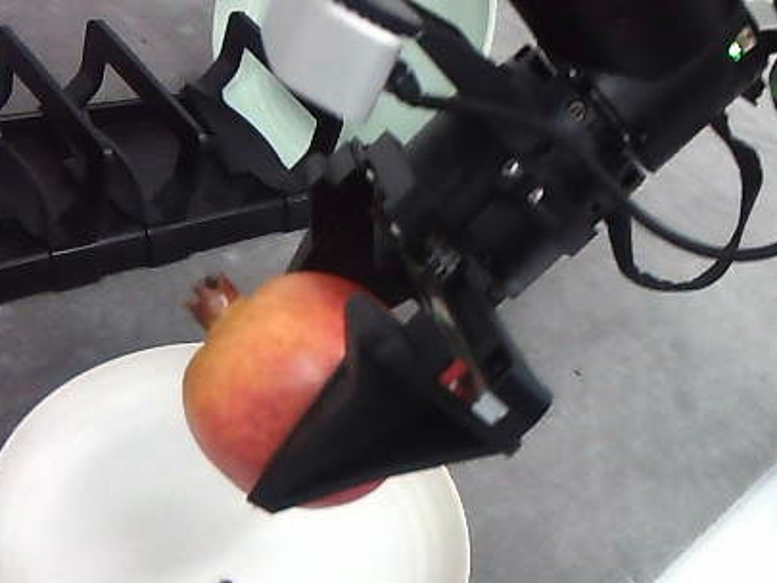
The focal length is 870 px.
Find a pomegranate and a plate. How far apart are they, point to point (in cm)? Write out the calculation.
Pomegranate: at (269, 355), depth: about 25.8 cm
Plate: at (112, 522), depth: about 37.3 cm
Gap across the image: about 11.9 cm
Depth gap = 37.3 - 25.8 = 11.5 cm
Straight-line distance = sqrt(gap across the image^2 + depth gap^2) = sqrt(11.9^2 + 11.5^2) = 16.5 cm
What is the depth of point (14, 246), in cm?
43.8
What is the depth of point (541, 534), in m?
0.473
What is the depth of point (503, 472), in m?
0.489
